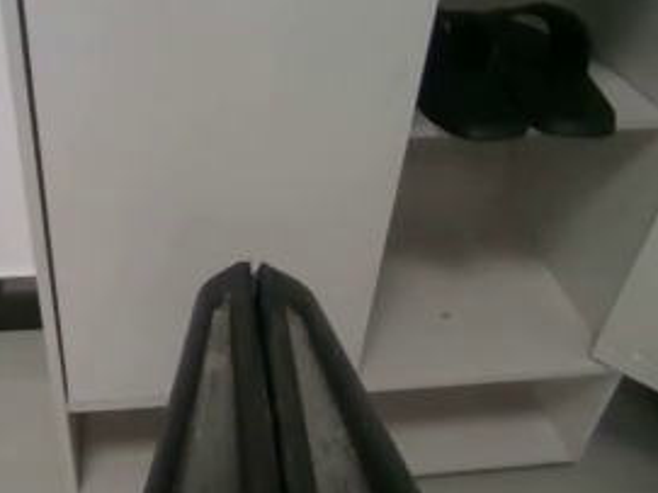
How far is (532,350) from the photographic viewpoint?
0.795 m

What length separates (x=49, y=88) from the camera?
0.459 meters

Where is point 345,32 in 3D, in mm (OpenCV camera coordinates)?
(8, -129, 508)

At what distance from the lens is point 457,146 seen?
37.16 inches

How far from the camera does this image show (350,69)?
523 mm

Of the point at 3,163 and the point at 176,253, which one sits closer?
the point at 176,253

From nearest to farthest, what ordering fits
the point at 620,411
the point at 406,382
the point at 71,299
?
the point at 71,299 < the point at 406,382 < the point at 620,411

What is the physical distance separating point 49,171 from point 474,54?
0.402 m

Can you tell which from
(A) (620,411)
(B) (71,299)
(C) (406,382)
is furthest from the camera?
(A) (620,411)

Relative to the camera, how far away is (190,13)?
46.6cm

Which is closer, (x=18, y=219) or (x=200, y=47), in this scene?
(x=200, y=47)

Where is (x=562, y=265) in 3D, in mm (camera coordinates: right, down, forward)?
(234, 23, 869)

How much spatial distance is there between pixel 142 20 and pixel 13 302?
53.9 cm

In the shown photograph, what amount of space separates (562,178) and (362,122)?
0.382 metres

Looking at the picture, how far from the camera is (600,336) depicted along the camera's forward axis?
773mm

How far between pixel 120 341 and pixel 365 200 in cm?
21.2

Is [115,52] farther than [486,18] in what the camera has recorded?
No

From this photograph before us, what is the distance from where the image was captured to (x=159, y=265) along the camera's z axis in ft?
1.851

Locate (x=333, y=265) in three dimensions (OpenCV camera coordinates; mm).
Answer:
(2, 16, 619)

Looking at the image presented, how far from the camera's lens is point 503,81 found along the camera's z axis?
2.321 ft

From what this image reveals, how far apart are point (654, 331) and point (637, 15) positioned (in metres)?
0.272

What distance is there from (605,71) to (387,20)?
34.6 centimetres

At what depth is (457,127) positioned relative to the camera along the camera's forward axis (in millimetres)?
643
